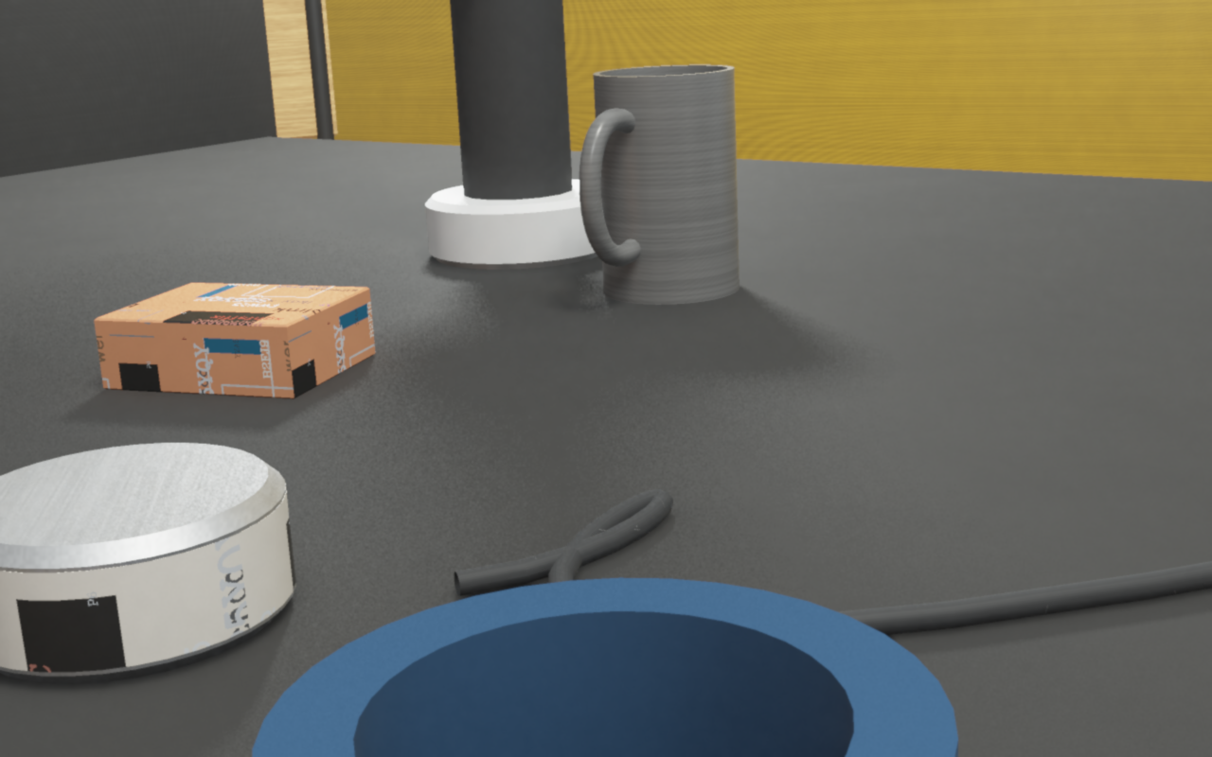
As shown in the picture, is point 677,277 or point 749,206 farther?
point 749,206

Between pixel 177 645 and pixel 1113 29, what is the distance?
320.1cm

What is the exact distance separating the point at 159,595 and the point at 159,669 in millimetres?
20

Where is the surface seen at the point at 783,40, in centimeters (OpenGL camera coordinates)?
(41.8, 79.6, -356.8)

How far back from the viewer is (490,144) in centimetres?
82.5

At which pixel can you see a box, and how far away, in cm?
[236, 340], 59.1 cm

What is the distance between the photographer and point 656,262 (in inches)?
28.23

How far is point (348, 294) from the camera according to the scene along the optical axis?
0.632 metres

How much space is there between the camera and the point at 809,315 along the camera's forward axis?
686 millimetres

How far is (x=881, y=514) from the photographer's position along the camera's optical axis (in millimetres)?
442

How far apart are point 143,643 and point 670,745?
0.476ft

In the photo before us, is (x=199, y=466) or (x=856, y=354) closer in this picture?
(x=199, y=466)

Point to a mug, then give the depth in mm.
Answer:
[663, 184], 706 mm

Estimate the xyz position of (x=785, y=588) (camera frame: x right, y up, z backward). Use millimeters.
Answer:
(47, -54, -394)

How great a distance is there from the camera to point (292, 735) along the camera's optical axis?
0.230 metres

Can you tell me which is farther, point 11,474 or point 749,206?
point 749,206

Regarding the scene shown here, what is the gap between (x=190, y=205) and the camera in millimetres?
1111

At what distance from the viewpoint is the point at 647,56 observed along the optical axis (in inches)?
147.25

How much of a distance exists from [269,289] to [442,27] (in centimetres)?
346.7
